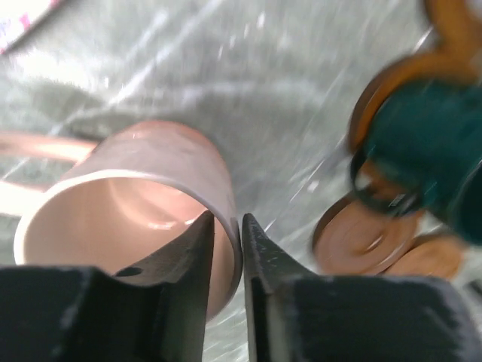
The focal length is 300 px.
1. If the gripper's lateral error is its position minus the dark green mug's, with leftward positive in the camera view, is that error negative or positive?
positive
2. Moving the dark green mug away from the photo's centre by pushing: which side is the pusher on, right or left?
left
